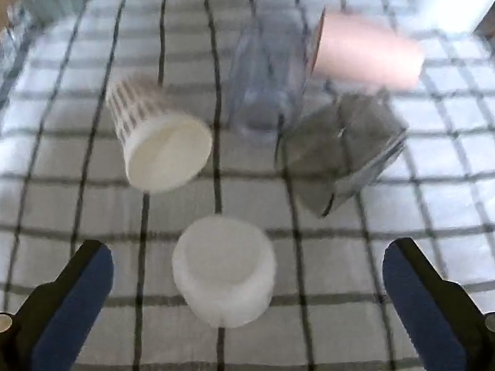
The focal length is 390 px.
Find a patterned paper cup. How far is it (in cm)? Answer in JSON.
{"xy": [158, 134], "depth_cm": 27.5}
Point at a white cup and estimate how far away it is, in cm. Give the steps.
Position in the image: (224, 280)
Edge pixels: (172, 271), (276, 271)
Apparent size = 276 - 172 = 104 px
Actual size: about 6.2 cm
Distance from the camera = focal length * actual size / apparent size = 390 * 6.2 / 104 = 23.2 cm
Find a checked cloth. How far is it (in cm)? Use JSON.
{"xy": [462, 185], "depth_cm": 31.5}
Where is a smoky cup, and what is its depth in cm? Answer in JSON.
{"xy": [343, 150], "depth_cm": 33.0}
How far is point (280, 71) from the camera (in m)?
0.318
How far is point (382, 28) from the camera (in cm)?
35.5
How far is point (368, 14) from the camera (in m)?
0.475
